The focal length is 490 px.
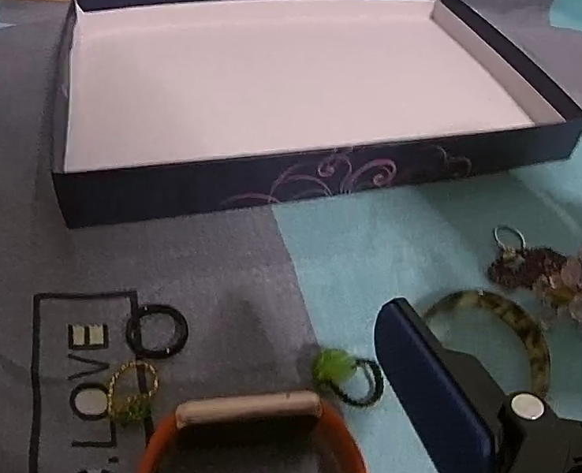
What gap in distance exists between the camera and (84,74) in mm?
263

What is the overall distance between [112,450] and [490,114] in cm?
28.1

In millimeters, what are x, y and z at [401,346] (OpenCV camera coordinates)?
(26, 25, 107)

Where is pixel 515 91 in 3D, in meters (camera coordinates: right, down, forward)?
(0.164, -0.094, 0.309)

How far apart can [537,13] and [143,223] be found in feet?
1.68

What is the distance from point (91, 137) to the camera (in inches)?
8.93

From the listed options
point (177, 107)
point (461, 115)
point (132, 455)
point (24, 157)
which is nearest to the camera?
point (132, 455)

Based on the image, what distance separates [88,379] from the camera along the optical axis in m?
0.15

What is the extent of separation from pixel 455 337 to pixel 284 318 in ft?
0.23

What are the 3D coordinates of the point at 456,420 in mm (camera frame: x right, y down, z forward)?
(32, 34, 82)

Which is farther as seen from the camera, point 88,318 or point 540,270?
point 540,270

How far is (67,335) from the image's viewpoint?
0.16 metres

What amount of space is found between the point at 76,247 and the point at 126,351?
0.05m

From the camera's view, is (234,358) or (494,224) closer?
(234,358)

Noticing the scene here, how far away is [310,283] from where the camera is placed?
19.3 cm

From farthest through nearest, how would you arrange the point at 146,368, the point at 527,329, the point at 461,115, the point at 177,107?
the point at 461,115
the point at 177,107
the point at 527,329
the point at 146,368

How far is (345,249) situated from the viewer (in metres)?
0.21

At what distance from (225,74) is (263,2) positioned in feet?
0.29

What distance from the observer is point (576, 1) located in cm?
47.6

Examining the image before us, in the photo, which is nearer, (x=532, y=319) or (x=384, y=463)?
(x=384, y=463)

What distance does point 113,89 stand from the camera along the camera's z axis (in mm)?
256

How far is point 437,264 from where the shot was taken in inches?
8.16

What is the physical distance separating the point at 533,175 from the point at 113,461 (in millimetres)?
254
